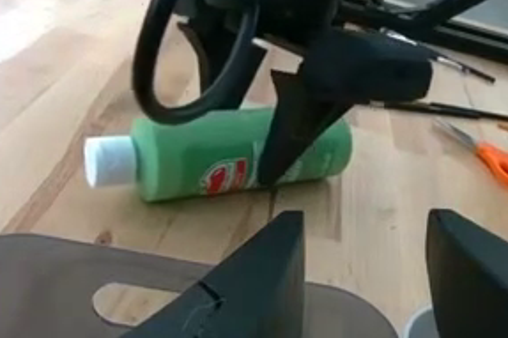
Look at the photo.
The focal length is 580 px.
Imagine a barrier running down the left edge of the frame. Which would be nearer to it sideways, the white cap near (110,151) or the green bottle near (190,160)?
a) the green bottle
b) the white cap
=> b
Suppose the white cap near (110,151) leans over sideways onto the green bottle near (190,160). Which side of the white cap near (110,151) should be propped, right or left, camera's view?
a) right
b) left
=> a
